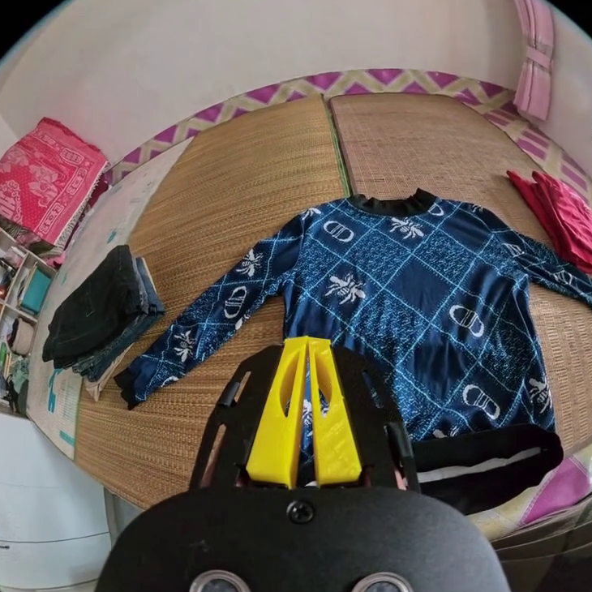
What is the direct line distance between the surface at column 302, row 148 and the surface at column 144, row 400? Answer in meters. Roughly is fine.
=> approx. 0.96 m
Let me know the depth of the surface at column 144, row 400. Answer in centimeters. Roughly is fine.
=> approx. 43 cm
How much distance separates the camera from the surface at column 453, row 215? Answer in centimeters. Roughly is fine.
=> approx. 48 cm
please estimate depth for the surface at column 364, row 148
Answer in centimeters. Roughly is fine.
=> approx. 72 cm
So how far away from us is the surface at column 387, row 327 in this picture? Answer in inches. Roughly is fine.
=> approx. 15 in
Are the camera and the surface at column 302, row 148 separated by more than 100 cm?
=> no
